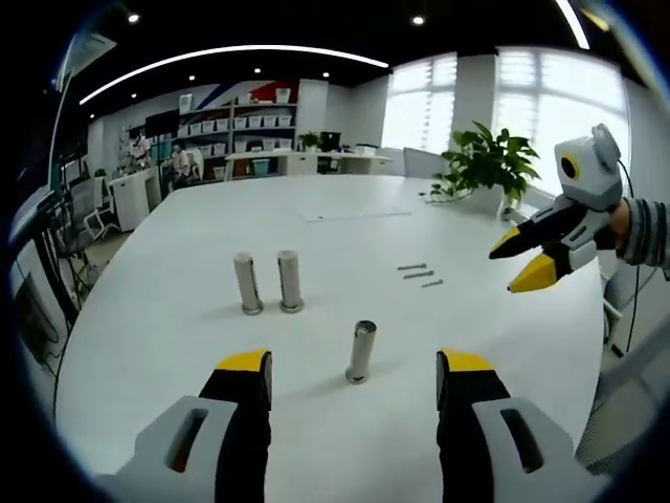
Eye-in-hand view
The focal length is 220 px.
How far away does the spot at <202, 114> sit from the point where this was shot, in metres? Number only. 3.46
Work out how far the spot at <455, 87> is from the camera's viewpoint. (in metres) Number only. 2.18
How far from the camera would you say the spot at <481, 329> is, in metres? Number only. 0.22
